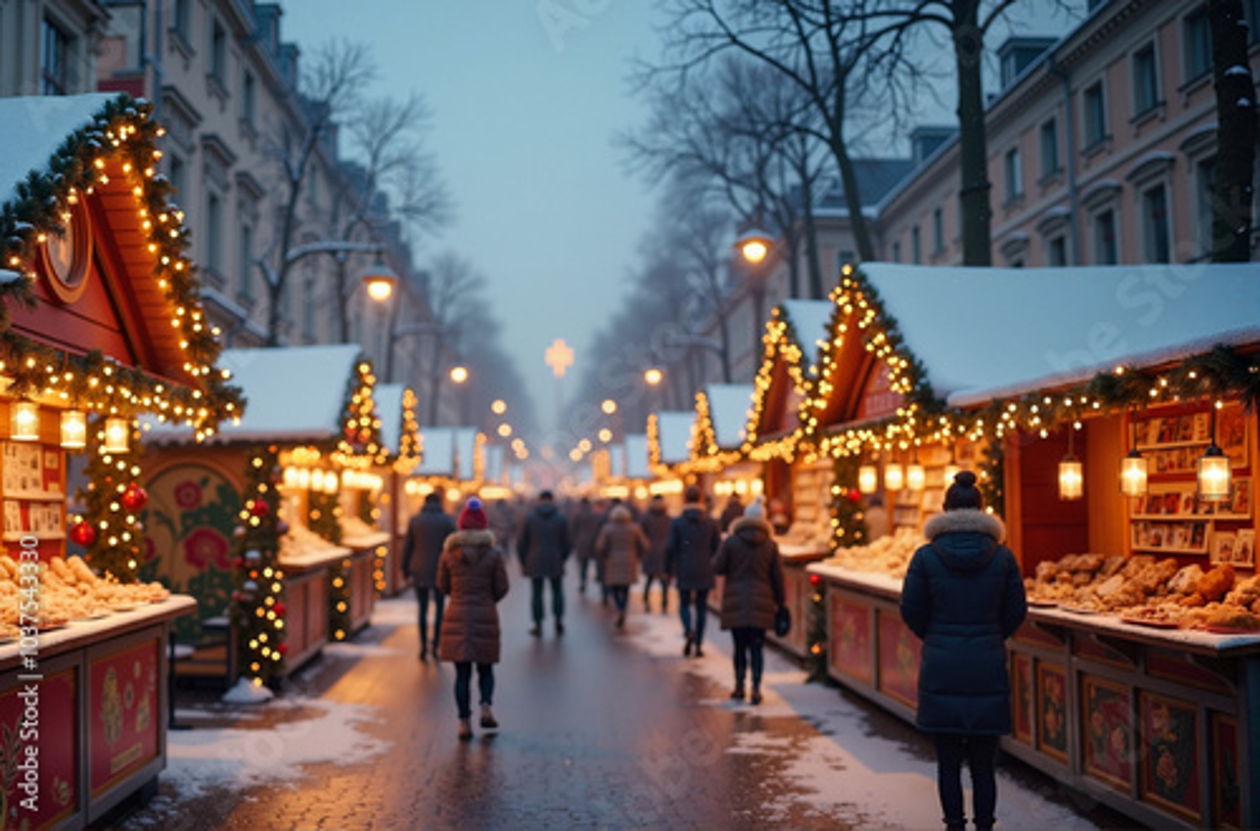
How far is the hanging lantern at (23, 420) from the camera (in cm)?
796.9
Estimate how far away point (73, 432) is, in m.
8.703
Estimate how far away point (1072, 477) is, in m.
9.109
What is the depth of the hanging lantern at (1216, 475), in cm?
688.3
